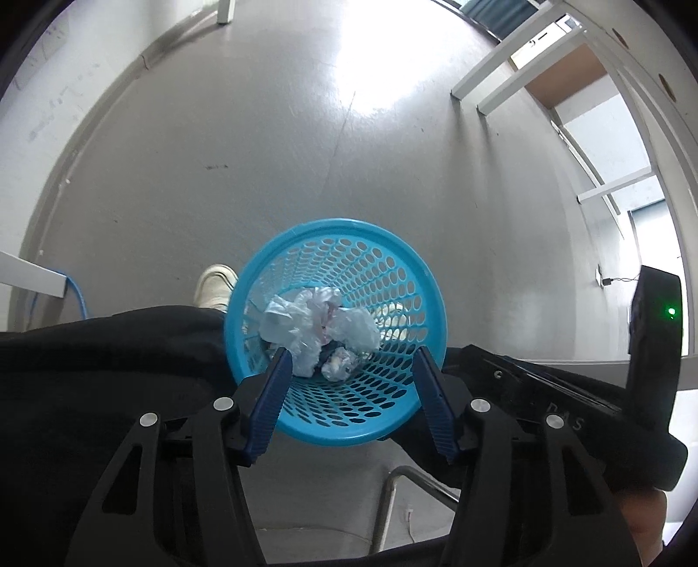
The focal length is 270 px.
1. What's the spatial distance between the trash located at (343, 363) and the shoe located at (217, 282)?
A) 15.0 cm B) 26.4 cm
B)
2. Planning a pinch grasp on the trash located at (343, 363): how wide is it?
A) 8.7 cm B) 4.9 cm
B)
